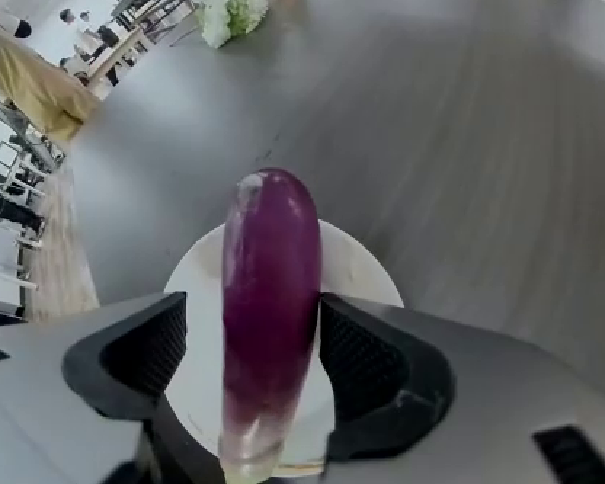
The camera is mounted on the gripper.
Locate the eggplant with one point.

(271,292)

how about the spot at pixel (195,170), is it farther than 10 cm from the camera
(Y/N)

Y

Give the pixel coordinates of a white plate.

(368,260)

